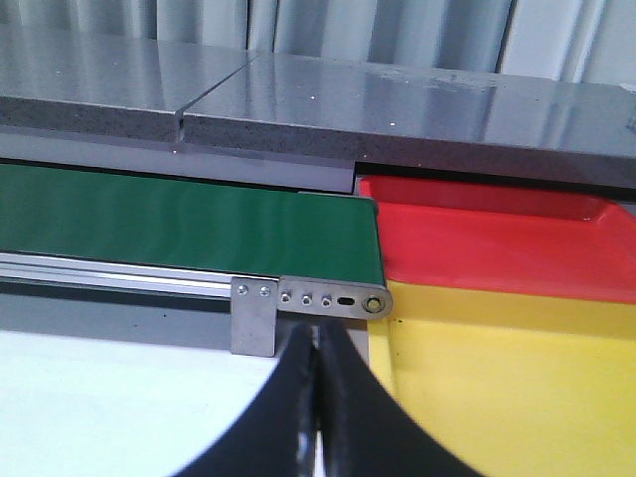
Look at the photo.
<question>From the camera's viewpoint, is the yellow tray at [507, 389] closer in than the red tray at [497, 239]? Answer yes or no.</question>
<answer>Yes.</answer>
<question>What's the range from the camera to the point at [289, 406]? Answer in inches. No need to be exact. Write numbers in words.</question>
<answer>Three inches.</answer>
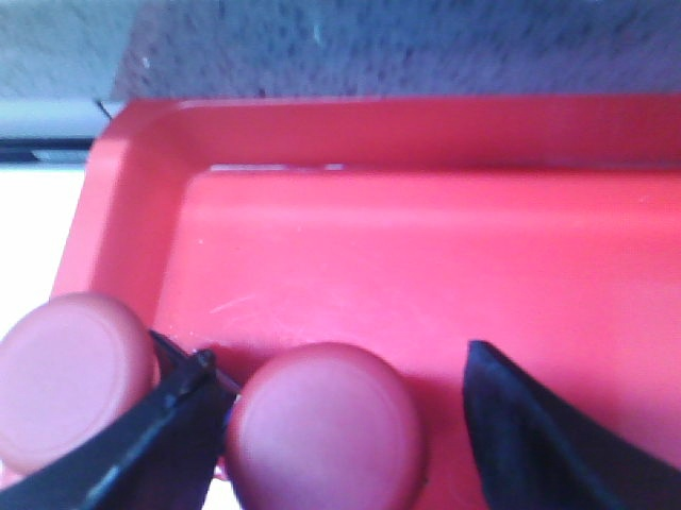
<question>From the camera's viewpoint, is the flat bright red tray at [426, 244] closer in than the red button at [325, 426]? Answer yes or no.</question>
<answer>No.</answer>
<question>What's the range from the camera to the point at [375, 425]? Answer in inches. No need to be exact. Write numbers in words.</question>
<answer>Four inches.</answer>
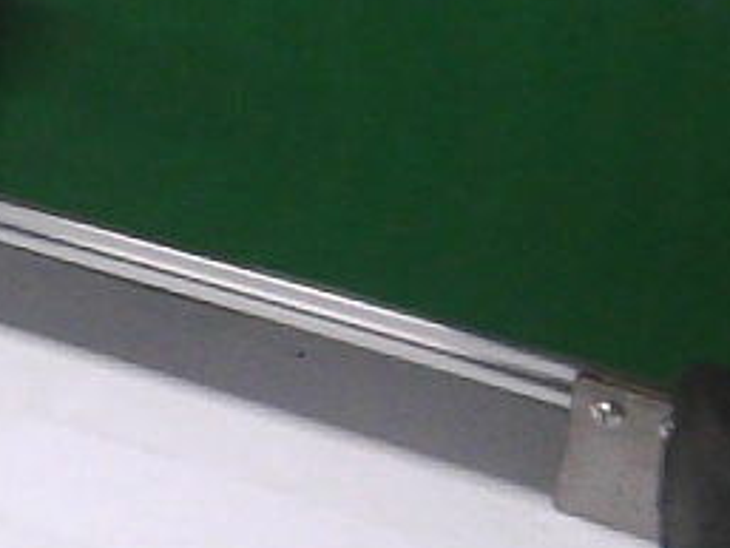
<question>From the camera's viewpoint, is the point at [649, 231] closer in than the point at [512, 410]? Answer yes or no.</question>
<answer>Yes.</answer>
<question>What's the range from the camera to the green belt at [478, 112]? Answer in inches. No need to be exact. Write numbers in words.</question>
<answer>Fifteen inches.</answer>
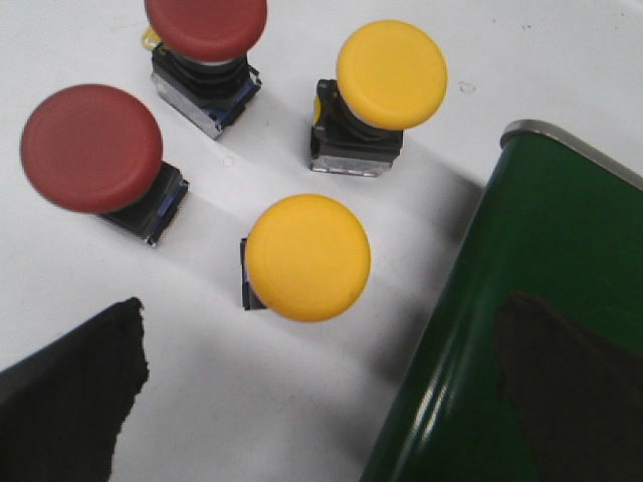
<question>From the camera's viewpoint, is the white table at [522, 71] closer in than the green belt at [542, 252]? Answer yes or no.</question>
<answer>No.</answer>
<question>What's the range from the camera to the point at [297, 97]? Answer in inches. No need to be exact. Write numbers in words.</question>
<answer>Nine inches.</answer>
